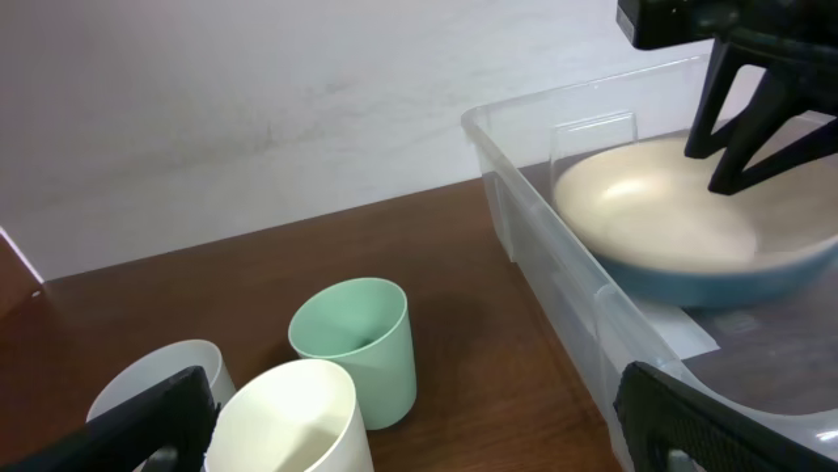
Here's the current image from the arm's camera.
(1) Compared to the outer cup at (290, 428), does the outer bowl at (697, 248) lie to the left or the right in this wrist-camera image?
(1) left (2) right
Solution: 2
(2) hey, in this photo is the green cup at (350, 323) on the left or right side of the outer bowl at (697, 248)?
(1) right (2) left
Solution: 2
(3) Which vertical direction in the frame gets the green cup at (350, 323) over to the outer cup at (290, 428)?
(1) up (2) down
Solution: 2
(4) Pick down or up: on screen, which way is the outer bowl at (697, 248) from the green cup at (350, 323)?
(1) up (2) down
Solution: 1
